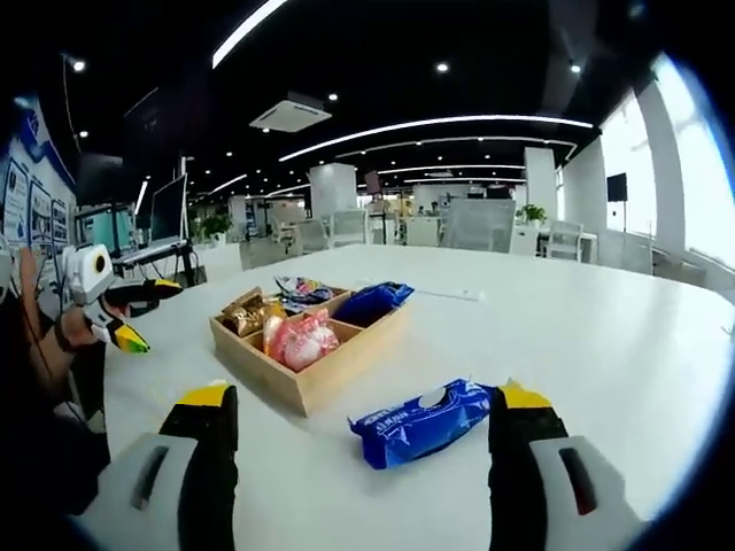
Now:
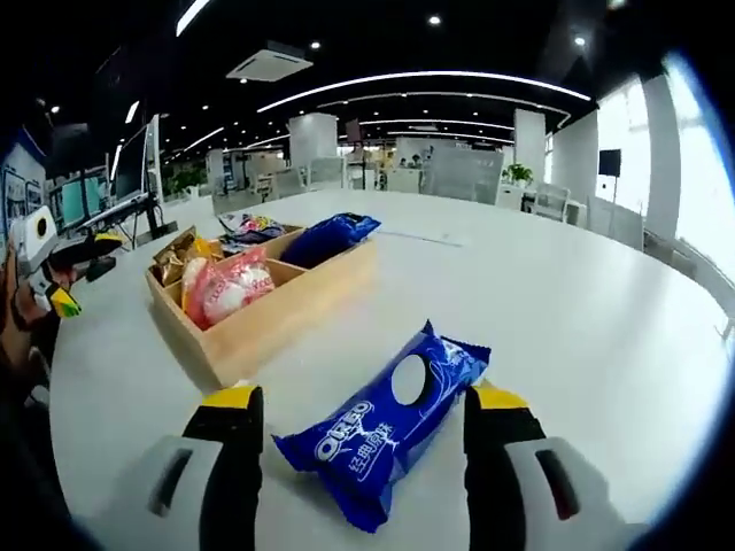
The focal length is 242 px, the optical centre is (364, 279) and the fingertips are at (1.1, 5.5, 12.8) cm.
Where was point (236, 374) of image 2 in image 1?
[314, 404]
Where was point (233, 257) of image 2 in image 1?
[299, 316]
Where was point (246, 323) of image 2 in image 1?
[324, 368]
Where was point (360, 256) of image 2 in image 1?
[400, 317]
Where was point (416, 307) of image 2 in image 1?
[445, 355]
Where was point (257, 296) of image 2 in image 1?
[330, 349]
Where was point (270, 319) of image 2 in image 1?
[339, 366]
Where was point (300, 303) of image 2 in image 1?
[360, 354]
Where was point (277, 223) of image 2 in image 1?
[325, 285]
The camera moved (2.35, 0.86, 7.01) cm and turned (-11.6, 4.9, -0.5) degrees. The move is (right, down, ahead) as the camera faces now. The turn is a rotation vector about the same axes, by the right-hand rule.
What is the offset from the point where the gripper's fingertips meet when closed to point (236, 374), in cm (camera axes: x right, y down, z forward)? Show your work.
Same point in image 1: (314, 404)
Lens distortion: too large to triangulate
Depth ≈ 13.6 cm
Right of the camera ≈ -8.5 cm
Down from the camera ≈ 6.3 cm
Offset = (right, down, depth) - fingertips = (-8.5, 6.3, 13.6) - (1.1, 5.5, 12.8) = (-9.6, 0.8, 0.8) cm
Is that point where the fingertips would close? no
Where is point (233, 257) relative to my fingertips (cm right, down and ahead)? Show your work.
Same point in image 1: (299, 316)
Lens distortion: too large to triangulate
Depth ≈ 22.0 cm
Right of the camera ≈ -13.3 cm
Down from the camera ≈ -2.3 cm
Offset = (right, down, depth) - fingertips = (-13.3, -2.3, 22.0) - (1.1, 5.5, 12.8) = (-14.4, -7.8, 9.2) cm
Is that point where the fingertips would close? no
